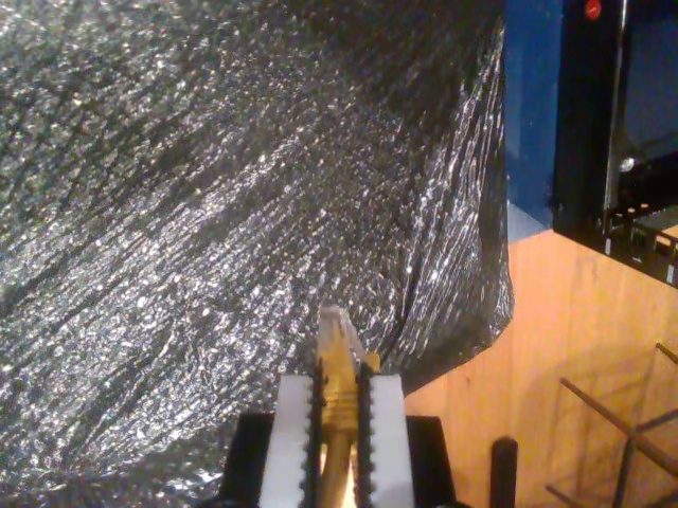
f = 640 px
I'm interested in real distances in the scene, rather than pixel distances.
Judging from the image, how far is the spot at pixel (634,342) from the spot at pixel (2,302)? 199.4 centimetres
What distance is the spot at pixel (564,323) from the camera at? 175.7 centimetres
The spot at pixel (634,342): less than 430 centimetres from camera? yes
